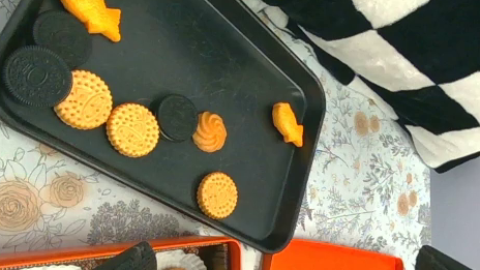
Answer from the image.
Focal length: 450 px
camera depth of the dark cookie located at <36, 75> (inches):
12.9
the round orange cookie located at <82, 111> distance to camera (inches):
14.2
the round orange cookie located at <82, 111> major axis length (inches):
1.9
